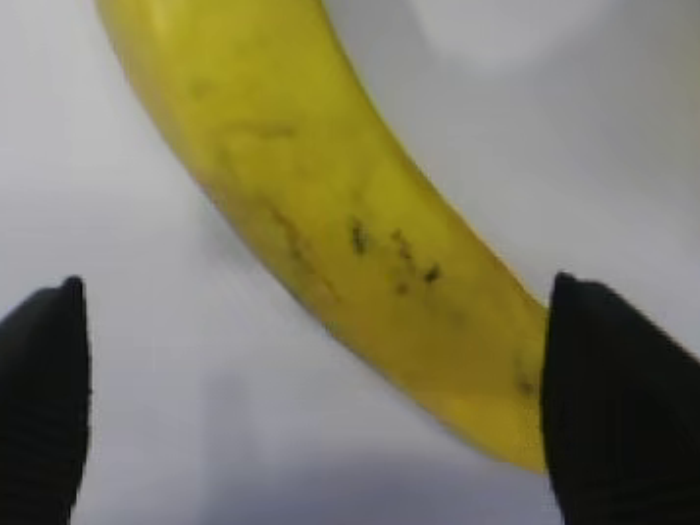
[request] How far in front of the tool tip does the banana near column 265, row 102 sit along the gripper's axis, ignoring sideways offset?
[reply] About 4 centimetres
